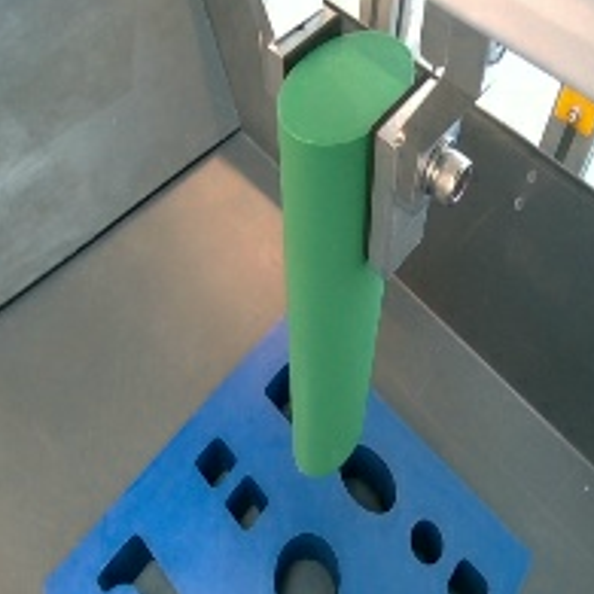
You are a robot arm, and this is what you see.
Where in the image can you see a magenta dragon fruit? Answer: I can't spot any magenta dragon fruit.
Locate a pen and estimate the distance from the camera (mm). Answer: I can't tell, because I don't see any pen.
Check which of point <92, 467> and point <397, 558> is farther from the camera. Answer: Of point <92, 467> and point <397, 558>, the one farther from the camera is point <92, 467>.
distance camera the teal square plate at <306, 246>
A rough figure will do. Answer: I don't see the teal square plate anywhere in the frame.
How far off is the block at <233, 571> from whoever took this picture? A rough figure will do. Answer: From the lens, the block at <233, 571> is about 310 mm away.
